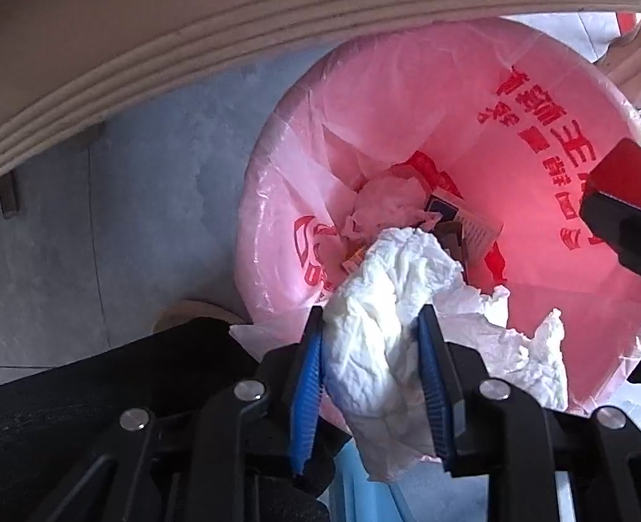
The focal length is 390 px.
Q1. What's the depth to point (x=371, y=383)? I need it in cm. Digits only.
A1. 9.8

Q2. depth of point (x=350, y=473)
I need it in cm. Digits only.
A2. 38.4

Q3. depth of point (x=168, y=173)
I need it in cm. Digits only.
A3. 49.3

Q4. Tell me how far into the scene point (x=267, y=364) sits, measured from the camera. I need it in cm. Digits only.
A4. 9.7

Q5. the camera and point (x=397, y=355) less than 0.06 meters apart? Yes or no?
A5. no

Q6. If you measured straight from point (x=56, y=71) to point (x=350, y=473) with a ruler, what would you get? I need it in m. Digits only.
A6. 0.428

